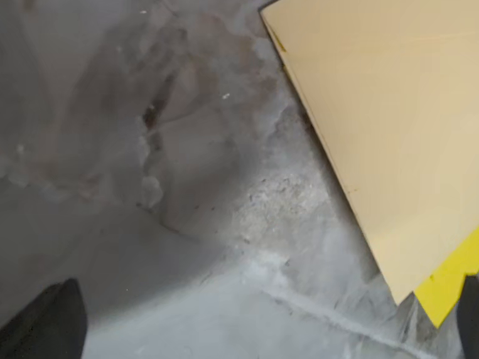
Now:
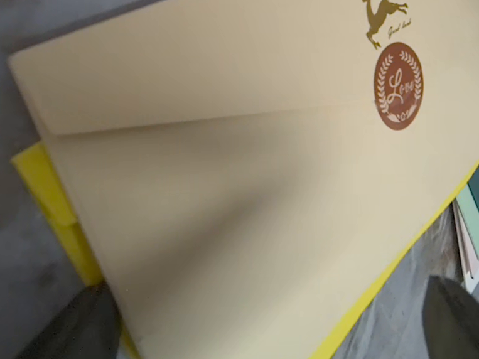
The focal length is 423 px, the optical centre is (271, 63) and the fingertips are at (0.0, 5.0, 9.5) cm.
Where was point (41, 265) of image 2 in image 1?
[225, 133]
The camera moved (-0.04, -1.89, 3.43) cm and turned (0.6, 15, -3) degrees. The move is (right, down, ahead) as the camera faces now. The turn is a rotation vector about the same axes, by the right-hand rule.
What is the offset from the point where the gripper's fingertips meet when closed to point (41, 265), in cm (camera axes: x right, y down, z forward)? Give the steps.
Match in image 1: (225, 133)
Lens distortion: small
Corrected for the turn = (225, 133) rotated by (-0.6, -15, 3) degrees = (103, 137)
Parallax in y = 137 − 265 = -128 px
Pixels from centre = 137 − 63 = 74 px
Depth = (focal length × move down − pixels from centre × move ahead) / parallax = (423 × (-1.89) − 74 × 3.43) / (-128) = (-799.47 − 253.82) / (-128) = -1053.29 / (-128) = 8.2 cm
Right of the camera ≈ -4.5 cm
Down from the camera ≈ 3.7 cm
Offset = (right, down, depth) − fingertips = (-4.5, 3.7, 8.2) − (0.0, 5.0, 9.5) = (-4.5, -1.3, -1.3) cm
Would the fingertips close on that exact spot? no
